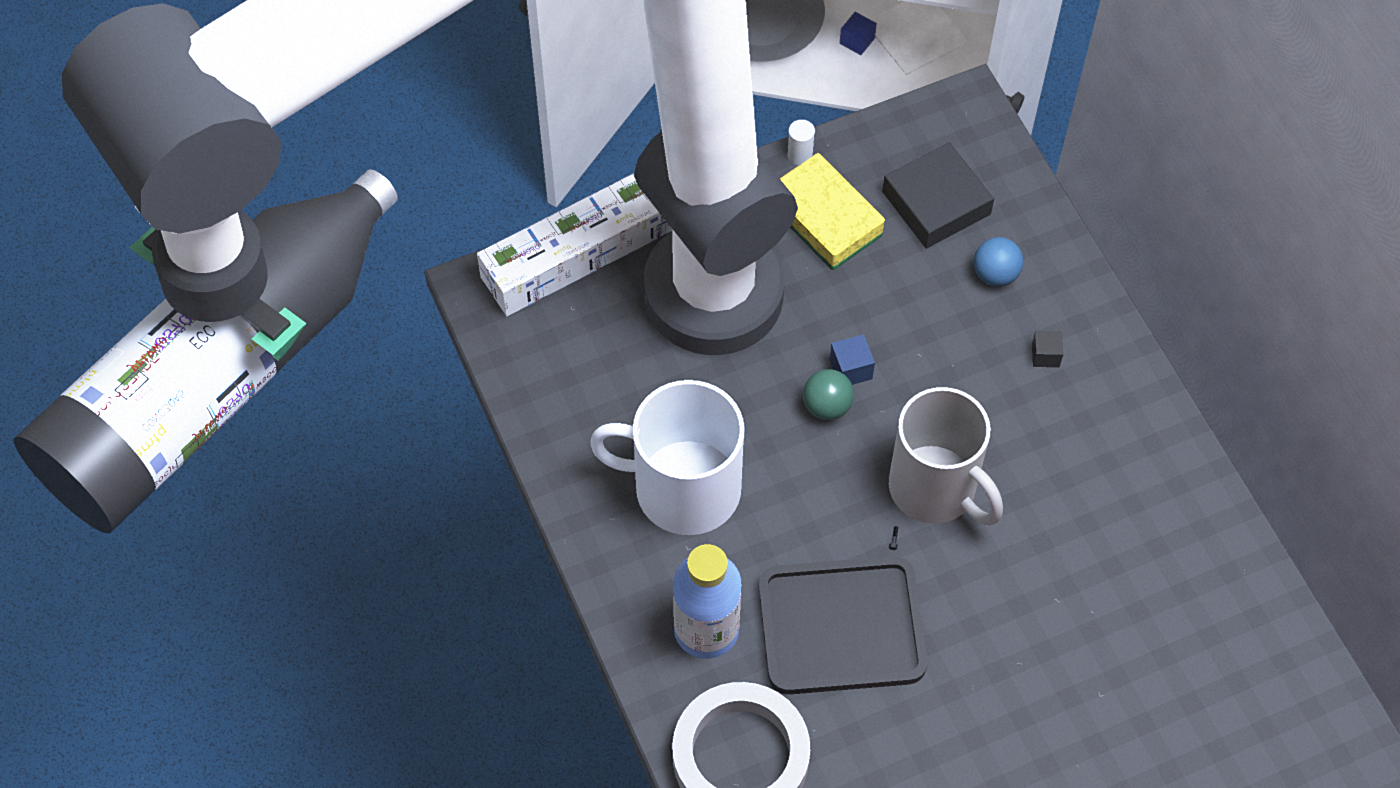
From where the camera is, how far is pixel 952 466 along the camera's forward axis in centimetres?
176.0

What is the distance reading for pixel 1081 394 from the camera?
190.7 centimetres

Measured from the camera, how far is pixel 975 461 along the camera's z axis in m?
1.77

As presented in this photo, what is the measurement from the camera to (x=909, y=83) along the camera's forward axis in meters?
3.16

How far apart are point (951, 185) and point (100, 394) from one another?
2.688 feet

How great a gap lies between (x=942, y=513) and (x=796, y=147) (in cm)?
37.2

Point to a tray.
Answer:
[842, 625]

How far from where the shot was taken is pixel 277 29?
1308mm

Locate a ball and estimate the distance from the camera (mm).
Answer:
(828, 394), 1861 mm

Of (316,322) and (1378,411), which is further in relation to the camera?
(1378,411)

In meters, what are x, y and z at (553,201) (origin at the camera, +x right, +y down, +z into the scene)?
(-0.200, -0.262, 3.058)

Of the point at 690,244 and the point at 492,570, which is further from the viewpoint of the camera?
the point at 492,570

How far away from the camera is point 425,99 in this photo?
315.5 centimetres

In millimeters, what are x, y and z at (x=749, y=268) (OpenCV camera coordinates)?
(41, -105, 1873)

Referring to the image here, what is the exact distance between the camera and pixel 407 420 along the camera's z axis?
9.565 feet

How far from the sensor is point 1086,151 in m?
2.24

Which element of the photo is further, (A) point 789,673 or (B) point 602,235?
(B) point 602,235

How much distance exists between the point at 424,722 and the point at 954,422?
1106mm

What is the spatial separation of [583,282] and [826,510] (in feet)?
0.99
